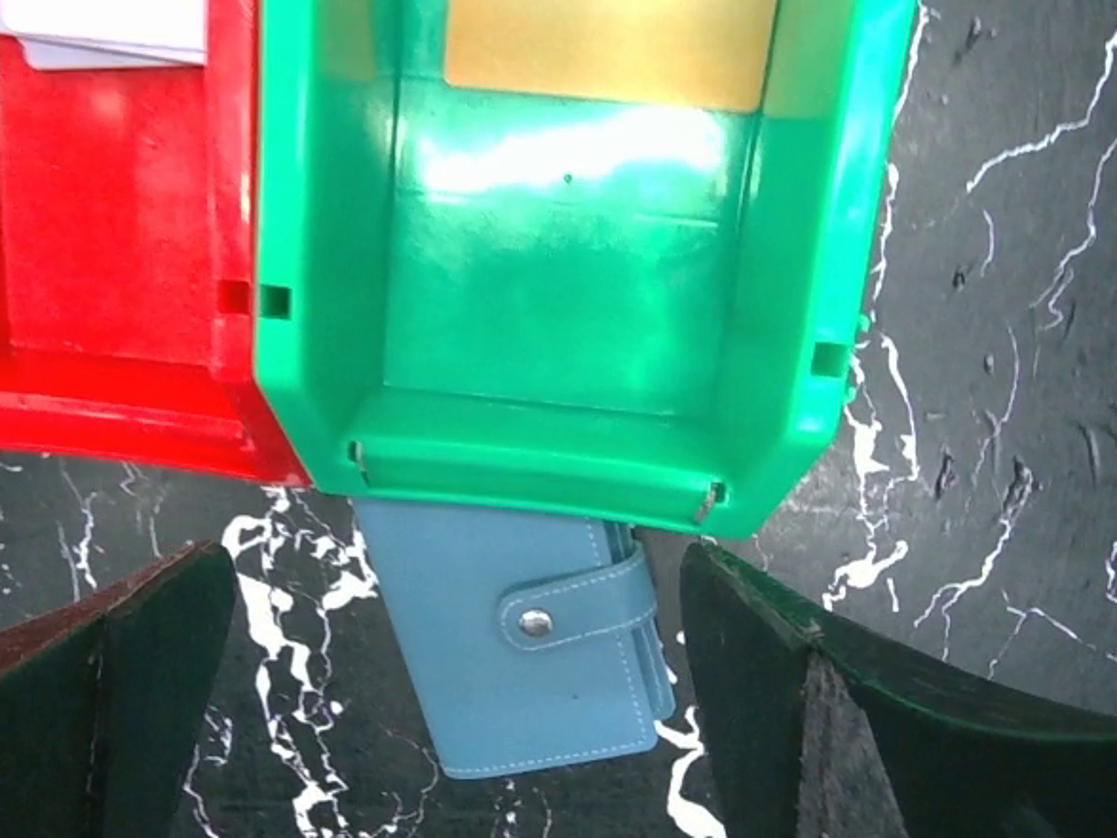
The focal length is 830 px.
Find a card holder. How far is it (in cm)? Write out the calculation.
Pixel: (523, 656)
Edges: (399, 644), (654, 598)
Size in the image = sqrt((654 - 399)^2 + (644 - 598)^2) = 259 px
True size ≈ 8.0 cm
Depth = focal length * true size / size in the image = 830 * 8.0 / 259 = 25.6 cm
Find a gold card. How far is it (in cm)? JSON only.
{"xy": [610, 48], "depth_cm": 21.9}
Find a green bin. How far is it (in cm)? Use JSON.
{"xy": [561, 323], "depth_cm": 23.9}
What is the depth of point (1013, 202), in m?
0.221
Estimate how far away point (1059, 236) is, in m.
0.222
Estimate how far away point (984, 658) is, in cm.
25.6
